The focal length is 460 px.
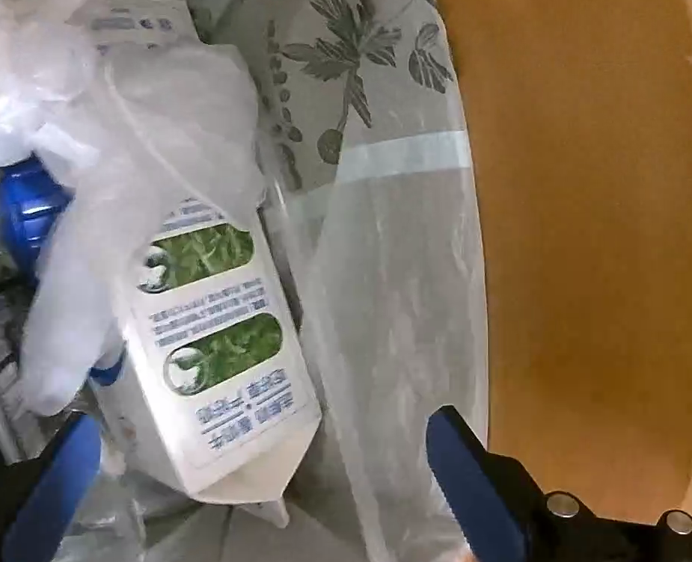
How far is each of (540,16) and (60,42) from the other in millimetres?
115

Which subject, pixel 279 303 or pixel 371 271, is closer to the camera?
pixel 371 271

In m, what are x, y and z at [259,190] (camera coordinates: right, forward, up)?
(-0.029, 0.152, 0.031)

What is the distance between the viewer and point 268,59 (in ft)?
0.460

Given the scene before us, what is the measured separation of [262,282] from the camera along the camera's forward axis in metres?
0.151

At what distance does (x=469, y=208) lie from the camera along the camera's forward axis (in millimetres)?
105

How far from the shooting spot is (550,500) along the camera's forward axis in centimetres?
7.3

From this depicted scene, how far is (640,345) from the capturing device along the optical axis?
83 mm

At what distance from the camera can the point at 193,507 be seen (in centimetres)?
15.4

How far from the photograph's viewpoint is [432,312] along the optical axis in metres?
0.120

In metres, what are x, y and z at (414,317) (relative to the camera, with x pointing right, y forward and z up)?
(0.019, 0.125, -0.010)

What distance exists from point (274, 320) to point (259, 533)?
8.1 centimetres

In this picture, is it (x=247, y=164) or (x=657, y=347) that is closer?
(x=657, y=347)

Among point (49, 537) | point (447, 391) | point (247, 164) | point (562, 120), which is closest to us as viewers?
point (49, 537)

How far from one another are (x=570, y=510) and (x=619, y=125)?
2.85 inches

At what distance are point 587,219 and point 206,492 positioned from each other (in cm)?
12.8

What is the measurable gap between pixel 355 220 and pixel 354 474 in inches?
3.63

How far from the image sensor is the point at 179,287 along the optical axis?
130mm

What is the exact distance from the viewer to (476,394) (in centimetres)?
11.7

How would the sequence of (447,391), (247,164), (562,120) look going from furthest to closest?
(247,164), (447,391), (562,120)

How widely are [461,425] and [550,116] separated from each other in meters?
0.070

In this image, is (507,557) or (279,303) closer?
(507,557)

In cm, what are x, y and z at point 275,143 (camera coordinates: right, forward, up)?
(-2.3, 15.1, 4.7)
